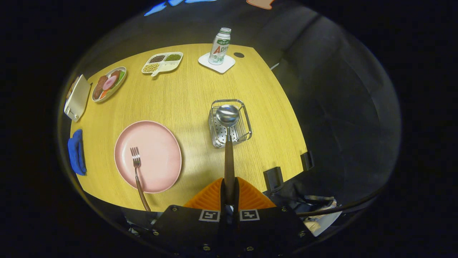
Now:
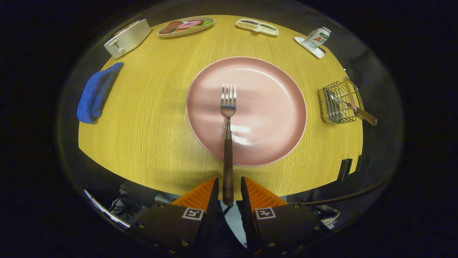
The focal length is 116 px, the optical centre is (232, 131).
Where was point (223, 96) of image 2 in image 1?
[133, 157]
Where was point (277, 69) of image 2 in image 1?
[155, 124]
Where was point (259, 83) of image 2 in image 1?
[148, 139]
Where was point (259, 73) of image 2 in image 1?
[147, 131]
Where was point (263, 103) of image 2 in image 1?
[153, 154]
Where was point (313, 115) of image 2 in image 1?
[201, 147]
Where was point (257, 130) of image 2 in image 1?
[154, 173]
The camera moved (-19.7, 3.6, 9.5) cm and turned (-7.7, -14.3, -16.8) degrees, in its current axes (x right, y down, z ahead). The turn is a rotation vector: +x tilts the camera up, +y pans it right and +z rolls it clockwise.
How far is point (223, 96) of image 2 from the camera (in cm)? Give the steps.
In image 1: (133, 157)
Lens distortion: too large to triangulate
Estimated depth ≈ 18.0 cm
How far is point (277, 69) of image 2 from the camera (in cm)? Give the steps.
In image 1: (155, 124)
Lens distortion: too large to triangulate
Estimated depth ≈ 17.7 cm
